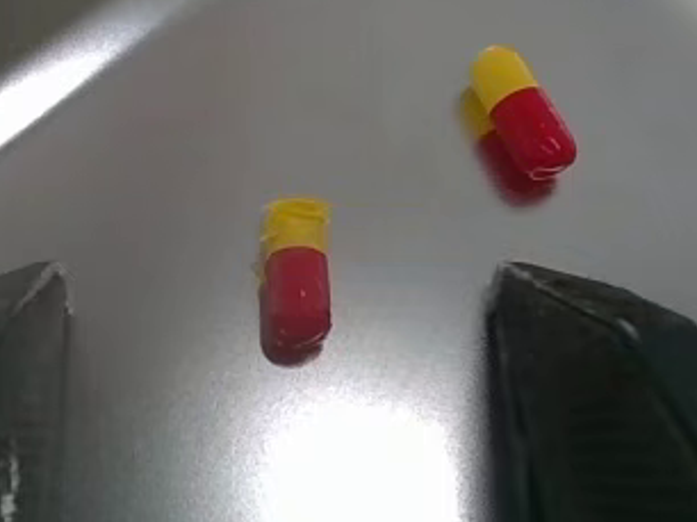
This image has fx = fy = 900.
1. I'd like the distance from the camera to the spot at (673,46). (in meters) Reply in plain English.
About 0.13 m.
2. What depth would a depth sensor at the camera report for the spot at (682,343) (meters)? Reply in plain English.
The depth is 0.08 m.
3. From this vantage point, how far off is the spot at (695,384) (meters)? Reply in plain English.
Around 0.08 m.
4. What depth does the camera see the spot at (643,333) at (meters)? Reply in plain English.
I'd say 0.08 m.
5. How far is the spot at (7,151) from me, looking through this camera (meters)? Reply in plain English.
Somewhere near 0.11 m.
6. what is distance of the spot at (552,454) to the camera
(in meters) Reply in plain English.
0.10 m.
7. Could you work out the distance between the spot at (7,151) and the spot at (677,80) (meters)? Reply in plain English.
Somewhere around 0.09 m.
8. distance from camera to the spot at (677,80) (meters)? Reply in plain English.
I'd say 0.13 m.
